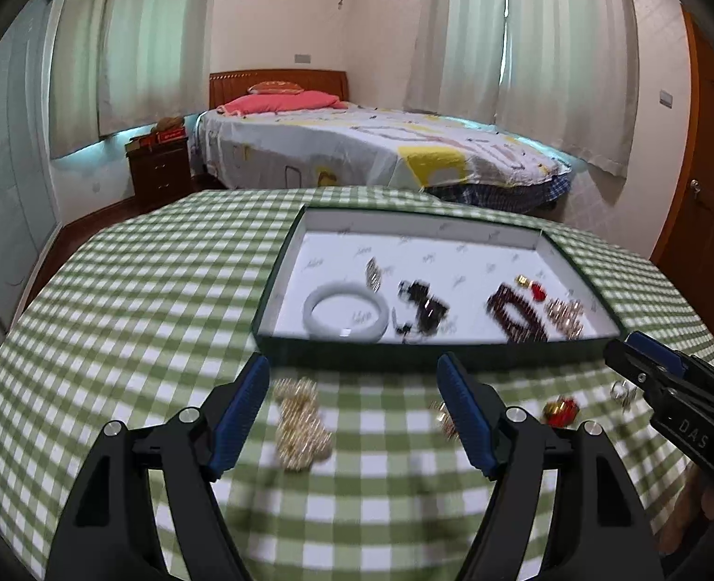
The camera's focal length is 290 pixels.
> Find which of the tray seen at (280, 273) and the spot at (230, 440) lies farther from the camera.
the tray seen at (280, 273)
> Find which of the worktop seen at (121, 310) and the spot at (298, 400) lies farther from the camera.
the worktop seen at (121, 310)
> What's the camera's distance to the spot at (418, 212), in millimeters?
336 mm
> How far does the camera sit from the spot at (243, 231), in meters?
0.344 m
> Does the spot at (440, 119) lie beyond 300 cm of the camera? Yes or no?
no
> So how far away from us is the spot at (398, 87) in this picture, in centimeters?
191.6 cm
